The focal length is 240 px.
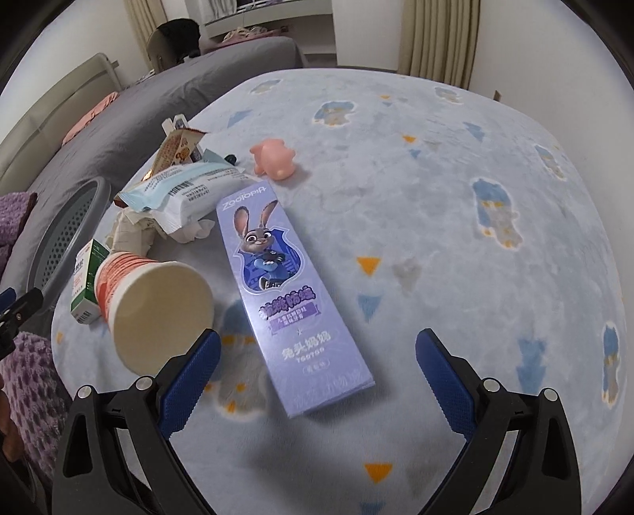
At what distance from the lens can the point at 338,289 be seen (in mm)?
158

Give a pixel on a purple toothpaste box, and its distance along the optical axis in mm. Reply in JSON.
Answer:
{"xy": [283, 293], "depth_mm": 125}

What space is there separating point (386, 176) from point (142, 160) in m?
0.626

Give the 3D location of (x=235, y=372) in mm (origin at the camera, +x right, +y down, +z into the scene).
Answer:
(-52, 64, 137)

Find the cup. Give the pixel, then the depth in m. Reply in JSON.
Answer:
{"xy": [155, 305], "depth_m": 0.107}

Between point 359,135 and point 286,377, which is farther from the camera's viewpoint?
point 359,135

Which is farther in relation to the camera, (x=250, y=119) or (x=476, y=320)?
(x=250, y=119)

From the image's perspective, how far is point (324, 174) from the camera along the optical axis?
212 mm

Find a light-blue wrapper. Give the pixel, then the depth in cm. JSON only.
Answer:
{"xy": [186, 192], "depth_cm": 14.3}

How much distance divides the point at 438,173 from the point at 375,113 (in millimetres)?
136

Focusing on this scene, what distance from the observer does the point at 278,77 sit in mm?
391

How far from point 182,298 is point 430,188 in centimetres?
21.2

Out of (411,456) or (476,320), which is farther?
(476,320)

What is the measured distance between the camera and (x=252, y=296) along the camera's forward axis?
0.126 meters

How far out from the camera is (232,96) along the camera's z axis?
1.192ft

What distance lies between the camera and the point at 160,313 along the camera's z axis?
0.111 m

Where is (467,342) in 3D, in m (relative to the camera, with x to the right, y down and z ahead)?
(0.096, 0.046, 0.130)

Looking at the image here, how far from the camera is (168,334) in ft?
0.388

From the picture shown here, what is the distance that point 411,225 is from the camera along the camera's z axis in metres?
0.177

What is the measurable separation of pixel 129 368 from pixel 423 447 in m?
0.171

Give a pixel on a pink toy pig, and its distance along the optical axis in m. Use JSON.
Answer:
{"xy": [275, 161], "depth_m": 0.194}
